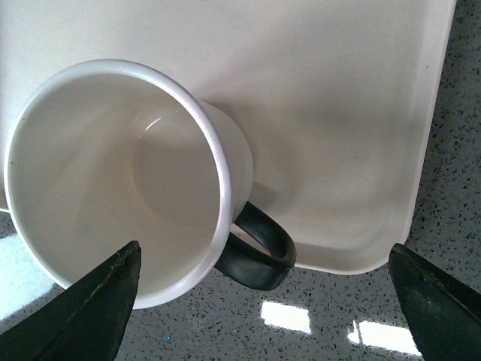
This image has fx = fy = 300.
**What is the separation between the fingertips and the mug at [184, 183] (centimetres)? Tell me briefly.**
Close to 10.8 centimeters.

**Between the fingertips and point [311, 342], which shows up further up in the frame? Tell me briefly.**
The fingertips are further up in the frame.

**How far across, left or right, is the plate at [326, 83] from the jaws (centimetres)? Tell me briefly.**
Roughly 4.2 centimeters right.

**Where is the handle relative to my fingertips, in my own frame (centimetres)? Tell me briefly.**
Approximately 0.2 centimeters left, 2.0 centimeters down and 1.1 centimeters forward.

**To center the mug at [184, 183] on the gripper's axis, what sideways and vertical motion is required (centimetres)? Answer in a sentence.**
It's 4.5 centimeters left and 2.9 centimeters down in the gripper's frame.

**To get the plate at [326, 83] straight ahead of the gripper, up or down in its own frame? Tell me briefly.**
You'd move up.

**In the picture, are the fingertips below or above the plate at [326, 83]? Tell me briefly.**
The fingertips appear below the plate at [326, 83] in the picture.

